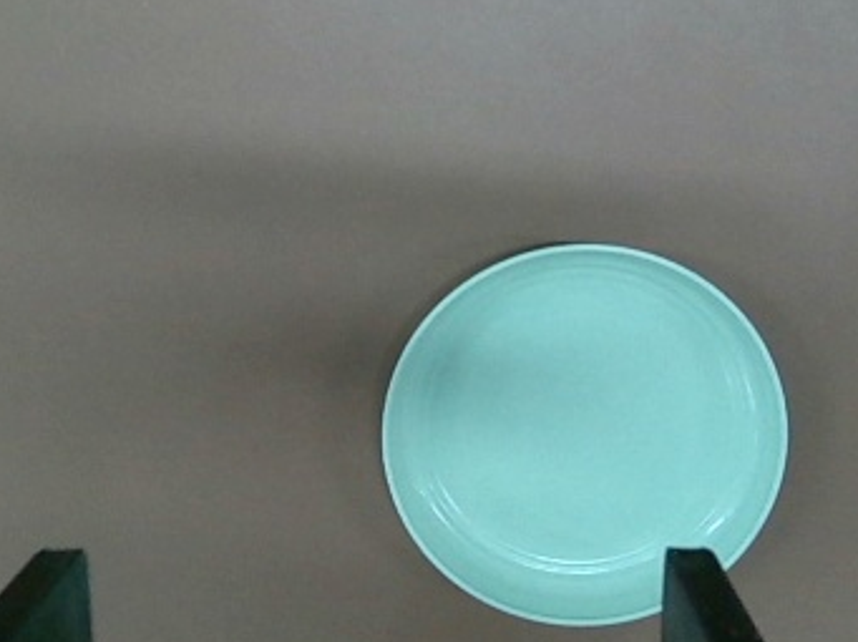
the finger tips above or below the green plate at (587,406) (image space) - below
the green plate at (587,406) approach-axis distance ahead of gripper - 32.4 cm
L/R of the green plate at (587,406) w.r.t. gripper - right
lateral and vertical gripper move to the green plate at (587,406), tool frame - right 8.4 cm, down 6.9 cm
